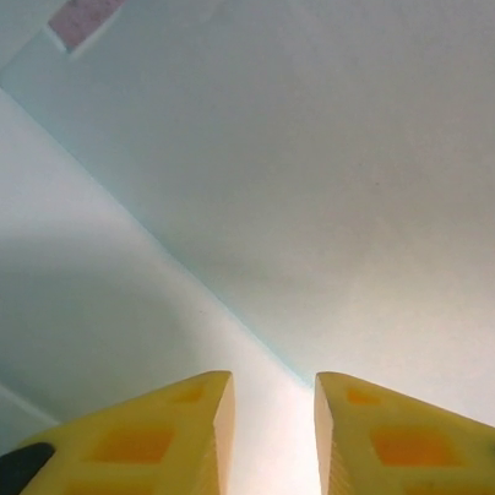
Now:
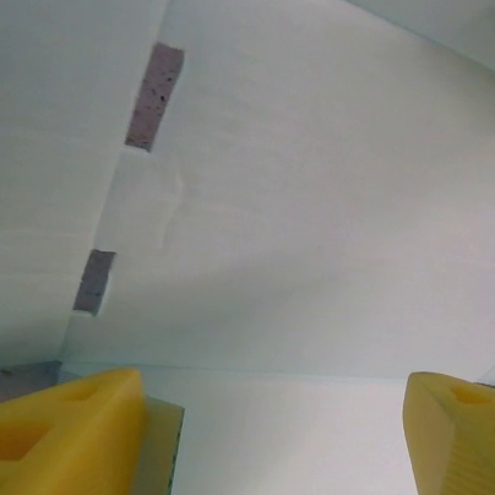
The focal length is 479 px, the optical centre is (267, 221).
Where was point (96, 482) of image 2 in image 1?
on the gripper
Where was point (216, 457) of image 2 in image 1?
hidden
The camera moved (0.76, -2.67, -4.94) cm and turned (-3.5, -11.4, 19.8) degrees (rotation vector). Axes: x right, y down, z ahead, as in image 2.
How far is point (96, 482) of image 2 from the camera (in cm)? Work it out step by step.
Same point in image 1: it moves with the camera, so can't triangulate
Depth by eye ≈ 7.1 cm
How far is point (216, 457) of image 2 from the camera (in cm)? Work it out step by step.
Same point in image 1: hidden, so can't triangulate
Depth by eye ≈ 13.5 cm
